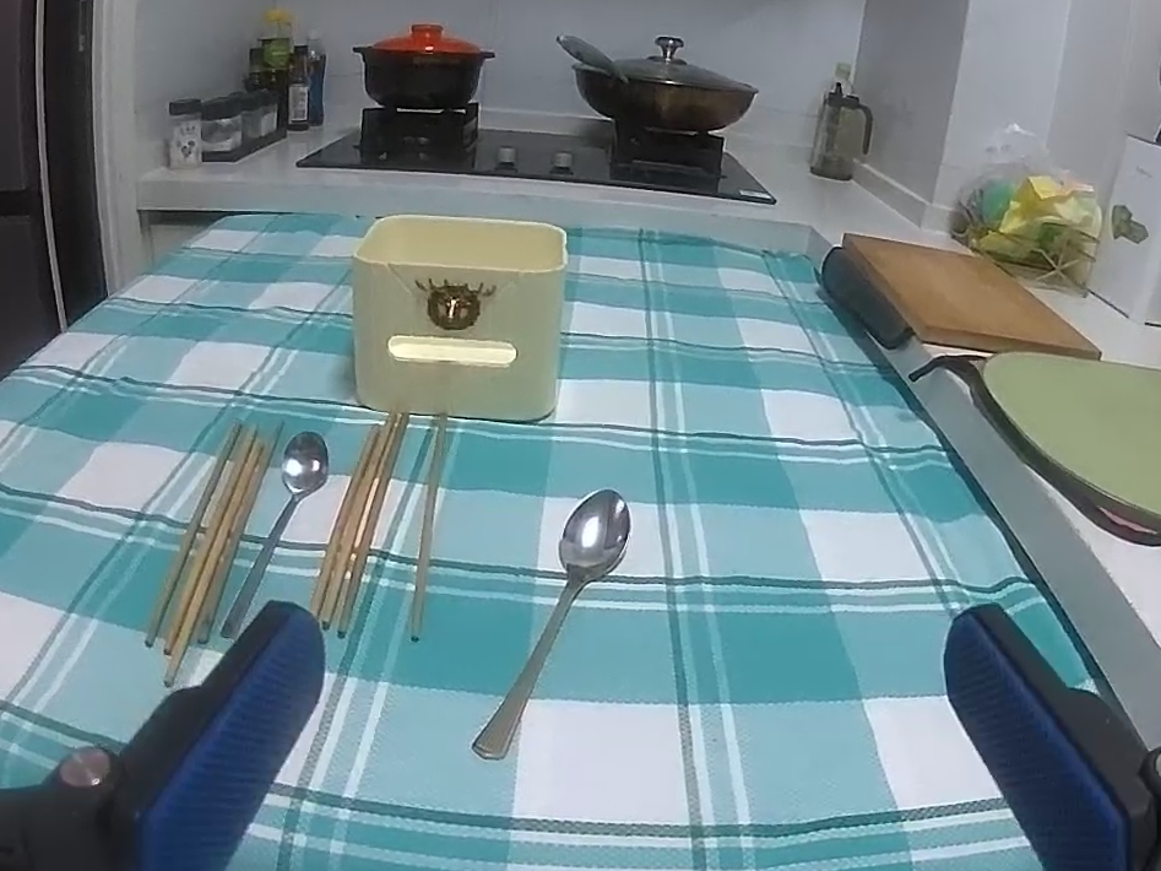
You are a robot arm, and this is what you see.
closer to camera (the small metal spoon at (307, 461) vs the wooden board at (953, 295)): The small metal spoon.
lens-to-larger metal spoon at (598, 528) distance: 44 cm.
the cream utensil box at (456, 306) camera depth: 53 cm.
Euclidean distance the small metal spoon at (307, 461) to the larger metal spoon at (598, 528): 20 cm.
